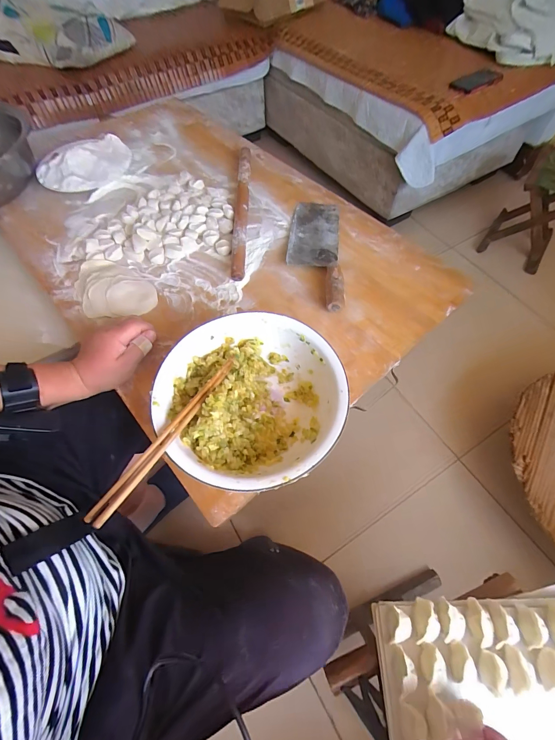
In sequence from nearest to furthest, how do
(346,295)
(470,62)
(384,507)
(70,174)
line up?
(346,295) < (70,174) < (384,507) < (470,62)

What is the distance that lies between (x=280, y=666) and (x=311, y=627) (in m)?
0.048

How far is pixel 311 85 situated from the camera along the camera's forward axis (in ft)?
3.963

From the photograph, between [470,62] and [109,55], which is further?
[109,55]

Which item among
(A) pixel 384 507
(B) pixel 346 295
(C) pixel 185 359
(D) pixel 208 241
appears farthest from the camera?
(A) pixel 384 507

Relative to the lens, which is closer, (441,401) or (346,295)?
(346,295)

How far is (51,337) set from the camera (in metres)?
0.534

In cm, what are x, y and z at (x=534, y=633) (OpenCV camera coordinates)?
(33.9, 34.8, 42.5)

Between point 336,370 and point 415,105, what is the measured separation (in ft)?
3.116

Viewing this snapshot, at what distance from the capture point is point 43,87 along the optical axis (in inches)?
46.00

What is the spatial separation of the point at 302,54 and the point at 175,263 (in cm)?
109.6

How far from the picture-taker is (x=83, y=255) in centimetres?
58.9

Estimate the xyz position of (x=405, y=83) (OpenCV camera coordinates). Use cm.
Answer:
(37.2, -83.4, 93.6)

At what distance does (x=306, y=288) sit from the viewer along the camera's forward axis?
53.2 cm

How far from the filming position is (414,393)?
0.879 meters

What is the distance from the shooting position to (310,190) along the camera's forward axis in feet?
2.190

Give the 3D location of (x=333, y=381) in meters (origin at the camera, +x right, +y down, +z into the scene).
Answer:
(0.069, 0.014, 0.397)

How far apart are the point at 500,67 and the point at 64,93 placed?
148.8 cm

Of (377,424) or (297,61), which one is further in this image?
(297,61)

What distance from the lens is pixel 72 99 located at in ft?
3.974

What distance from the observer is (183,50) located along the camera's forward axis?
4.356 ft

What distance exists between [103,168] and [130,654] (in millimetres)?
827

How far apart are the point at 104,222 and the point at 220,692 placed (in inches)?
30.18
